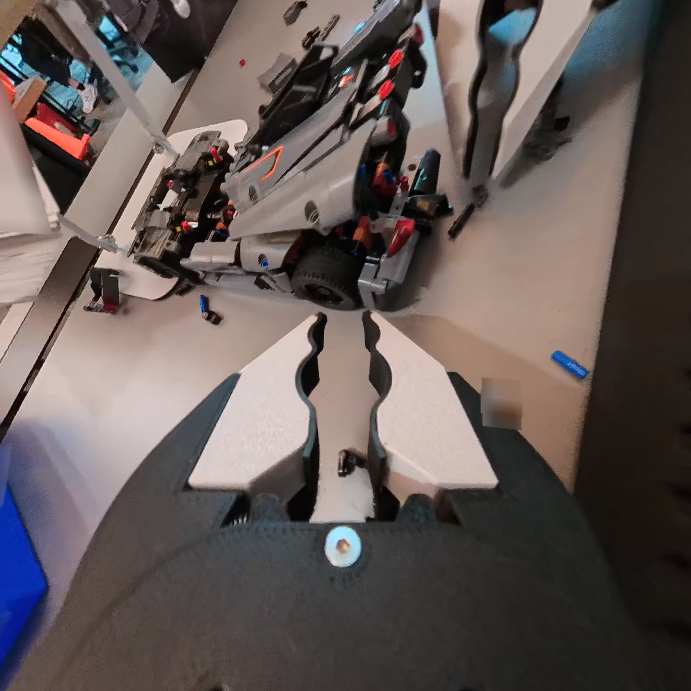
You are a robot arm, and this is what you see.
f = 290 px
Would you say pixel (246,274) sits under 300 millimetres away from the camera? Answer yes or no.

Yes.

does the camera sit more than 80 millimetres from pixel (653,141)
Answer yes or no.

Yes.

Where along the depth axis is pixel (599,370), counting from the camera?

130 millimetres.

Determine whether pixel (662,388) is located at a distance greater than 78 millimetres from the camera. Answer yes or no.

Yes.

